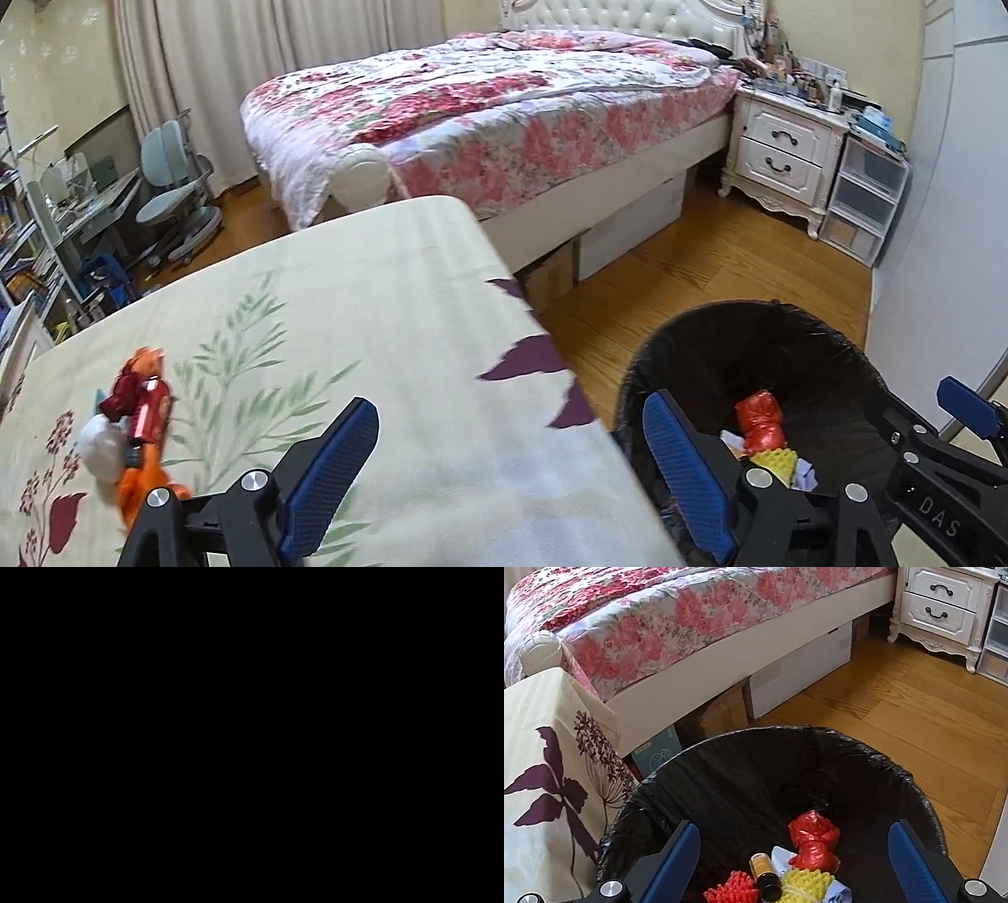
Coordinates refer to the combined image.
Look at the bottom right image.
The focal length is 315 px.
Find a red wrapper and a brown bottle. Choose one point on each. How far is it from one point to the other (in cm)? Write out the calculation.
Red wrapper: at (813, 835), depth ≈ 32.6 cm
Brown bottle: at (766, 875), depth ≈ 27.9 cm
Difference in the image plane ≈ 5.4 cm
Depth difference = 32.6 - 27.9 = 4.7 cm
Distance = sqrt(difference in the image plane^2 + depth difference^2) = sqrt(5.4^2 + 4.7^2) = 7.2 cm
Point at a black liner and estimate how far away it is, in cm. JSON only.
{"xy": [875, 758], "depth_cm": 28.4}
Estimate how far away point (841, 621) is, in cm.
130.0
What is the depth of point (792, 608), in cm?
101.0
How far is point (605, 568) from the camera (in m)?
0.950
